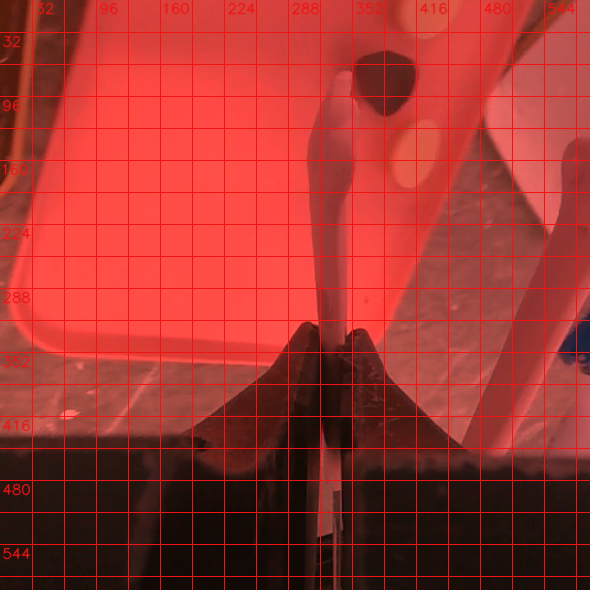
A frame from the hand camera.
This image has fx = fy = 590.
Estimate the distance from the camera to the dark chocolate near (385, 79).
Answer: About 11.7 inches
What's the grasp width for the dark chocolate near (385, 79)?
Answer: About 1.3 inches
